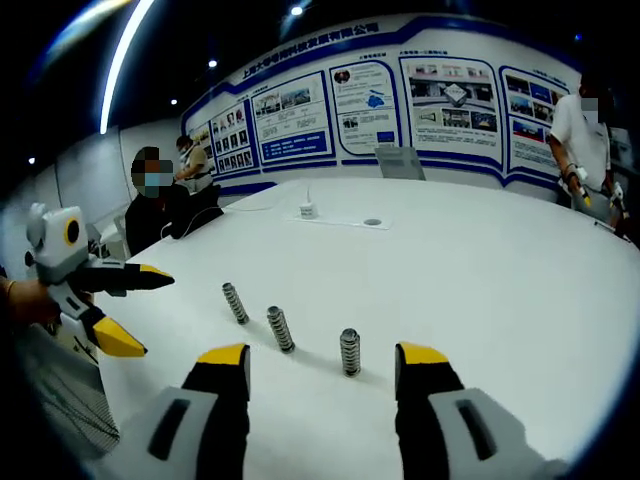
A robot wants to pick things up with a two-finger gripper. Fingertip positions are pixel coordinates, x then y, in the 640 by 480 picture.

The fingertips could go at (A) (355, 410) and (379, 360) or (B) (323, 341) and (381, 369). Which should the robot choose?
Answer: B

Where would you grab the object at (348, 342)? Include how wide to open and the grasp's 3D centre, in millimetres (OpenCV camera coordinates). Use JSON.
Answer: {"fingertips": [[328, 357], [372, 353]], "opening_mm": 37, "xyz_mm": [22, 91, 159]}

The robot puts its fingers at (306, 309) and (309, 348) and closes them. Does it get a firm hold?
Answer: No

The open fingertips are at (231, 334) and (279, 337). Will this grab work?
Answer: No

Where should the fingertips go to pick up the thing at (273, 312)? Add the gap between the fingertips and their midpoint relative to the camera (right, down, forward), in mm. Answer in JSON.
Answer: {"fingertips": [[256, 331], [309, 331]], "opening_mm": 55, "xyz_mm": [-41, 83, 193]}

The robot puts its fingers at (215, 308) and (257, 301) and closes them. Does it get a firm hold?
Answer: Yes

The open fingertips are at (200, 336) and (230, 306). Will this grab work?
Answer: No

